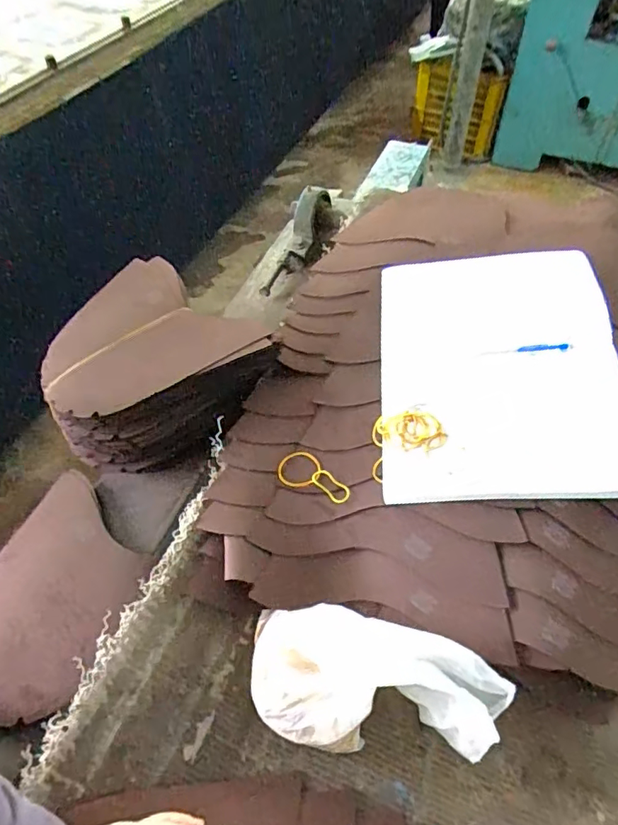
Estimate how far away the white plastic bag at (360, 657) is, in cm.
47.6
